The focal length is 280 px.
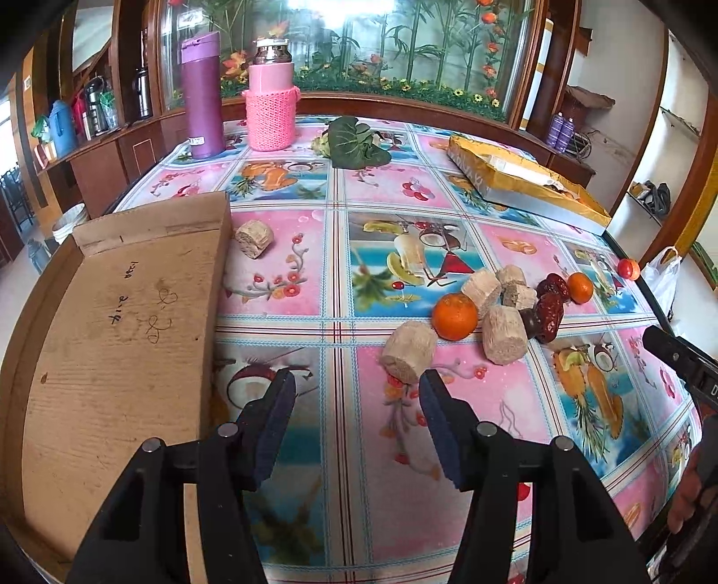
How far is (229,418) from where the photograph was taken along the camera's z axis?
0.423 ft

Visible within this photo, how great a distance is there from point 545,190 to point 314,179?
0.31 meters

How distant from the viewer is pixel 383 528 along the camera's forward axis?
10.1 centimetres

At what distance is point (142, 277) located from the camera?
17.9 cm

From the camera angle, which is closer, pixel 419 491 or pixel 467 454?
pixel 467 454

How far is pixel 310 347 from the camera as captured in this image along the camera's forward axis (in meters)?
0.17

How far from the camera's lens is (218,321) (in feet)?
0.55

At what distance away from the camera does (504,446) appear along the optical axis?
0.213 ft

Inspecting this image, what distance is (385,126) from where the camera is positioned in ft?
1.51

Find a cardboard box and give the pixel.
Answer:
(117, 315)

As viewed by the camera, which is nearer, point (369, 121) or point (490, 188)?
point (490, 188)

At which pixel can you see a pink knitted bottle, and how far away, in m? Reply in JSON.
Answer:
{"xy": [272, 108], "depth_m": 0.313}

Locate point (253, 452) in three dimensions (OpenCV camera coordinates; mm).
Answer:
(-30, 43, 67)

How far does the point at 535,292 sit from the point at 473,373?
0.288 ft

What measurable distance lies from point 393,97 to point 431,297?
4.071 feet

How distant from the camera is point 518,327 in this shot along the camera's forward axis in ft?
0.49

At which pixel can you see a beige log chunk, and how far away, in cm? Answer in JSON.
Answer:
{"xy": [409, 351], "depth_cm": 14.2}

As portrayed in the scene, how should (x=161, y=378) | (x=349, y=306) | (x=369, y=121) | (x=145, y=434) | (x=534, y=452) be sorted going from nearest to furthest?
(x=534, y=452) → (x=145, y=434) → (x=161, y=378) → (x=349, y=306) → (x=369, y=121)

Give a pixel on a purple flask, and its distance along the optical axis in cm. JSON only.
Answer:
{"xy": [202, 97], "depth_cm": 28.1}

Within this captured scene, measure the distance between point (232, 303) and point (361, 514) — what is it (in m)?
0.15

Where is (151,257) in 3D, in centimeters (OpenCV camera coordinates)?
(-18.6, -4.1, 19.6)
